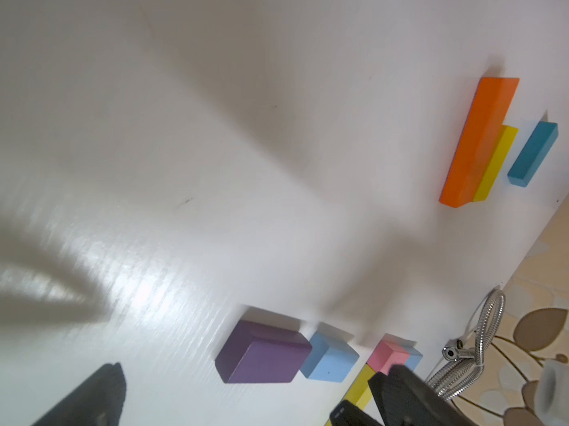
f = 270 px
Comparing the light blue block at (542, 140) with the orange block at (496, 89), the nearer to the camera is the orange block.
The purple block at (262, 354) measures three centimetres across.
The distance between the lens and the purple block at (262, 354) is fifteen centimetres.
